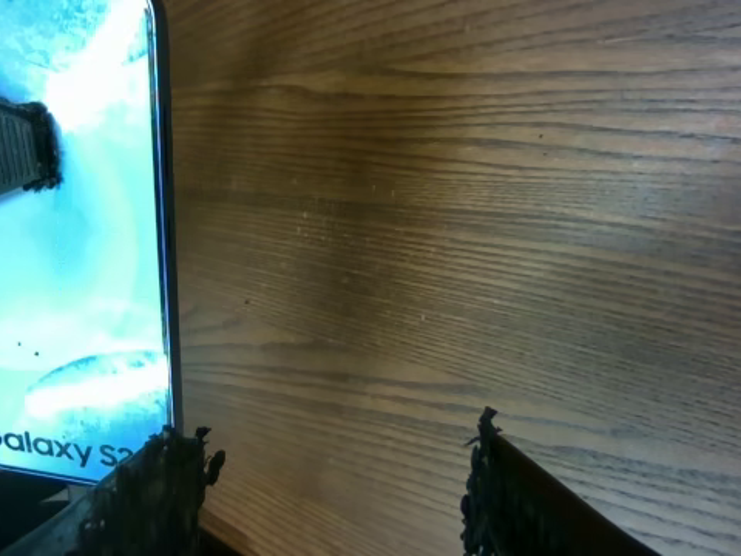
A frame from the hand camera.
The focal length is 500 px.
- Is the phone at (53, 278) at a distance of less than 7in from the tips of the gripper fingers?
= Yes.
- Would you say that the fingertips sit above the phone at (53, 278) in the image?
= No.
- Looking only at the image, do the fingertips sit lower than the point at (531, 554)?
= No.
